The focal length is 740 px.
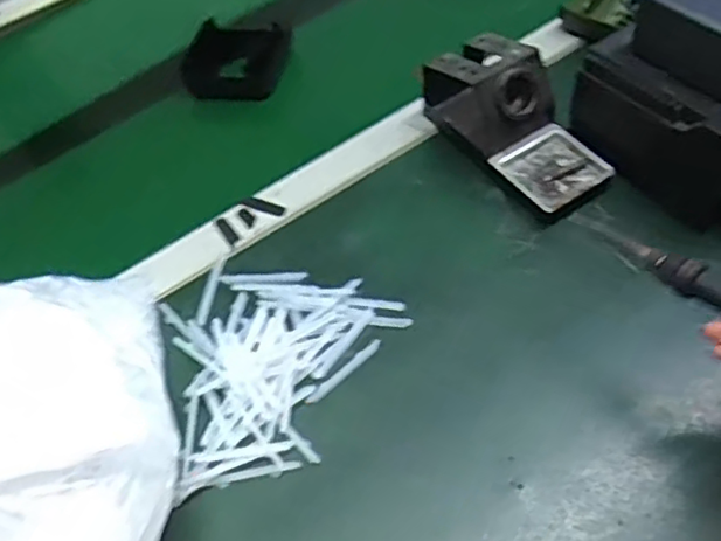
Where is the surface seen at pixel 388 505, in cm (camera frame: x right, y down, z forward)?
(1.7, 14.3, 44.6)

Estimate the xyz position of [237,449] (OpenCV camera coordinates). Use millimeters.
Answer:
(-78, 114, 472)

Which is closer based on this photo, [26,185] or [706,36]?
[706,36]

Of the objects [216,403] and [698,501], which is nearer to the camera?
[698,501]

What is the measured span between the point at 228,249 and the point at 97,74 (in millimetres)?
518

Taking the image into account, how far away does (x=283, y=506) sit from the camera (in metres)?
0.455

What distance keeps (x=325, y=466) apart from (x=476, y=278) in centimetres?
18.0

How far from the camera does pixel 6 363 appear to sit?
15.87 inches

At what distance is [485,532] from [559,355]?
138mm

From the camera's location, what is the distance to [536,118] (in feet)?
1.939

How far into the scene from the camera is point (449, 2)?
141.3cm

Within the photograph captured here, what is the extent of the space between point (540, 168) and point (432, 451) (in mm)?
253

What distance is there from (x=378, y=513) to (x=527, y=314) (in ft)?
0.593

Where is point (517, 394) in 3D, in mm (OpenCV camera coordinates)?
(105, 83, 492)

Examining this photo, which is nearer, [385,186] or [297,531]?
[297,531]

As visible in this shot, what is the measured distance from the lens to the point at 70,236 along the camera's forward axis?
0.806 metres

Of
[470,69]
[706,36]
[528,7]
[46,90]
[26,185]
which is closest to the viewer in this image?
[706,36]

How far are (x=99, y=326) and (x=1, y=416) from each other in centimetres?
8.7

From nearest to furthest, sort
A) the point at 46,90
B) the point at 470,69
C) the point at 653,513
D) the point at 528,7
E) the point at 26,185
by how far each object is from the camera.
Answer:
the point at 653,513
the point at 470,69
the point at 26,185
the point at 46,90
the point at 528,7

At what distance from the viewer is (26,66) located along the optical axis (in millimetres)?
910

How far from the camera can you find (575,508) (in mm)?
434

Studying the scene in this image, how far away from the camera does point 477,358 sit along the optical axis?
512 millimetres

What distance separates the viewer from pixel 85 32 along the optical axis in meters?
0.939
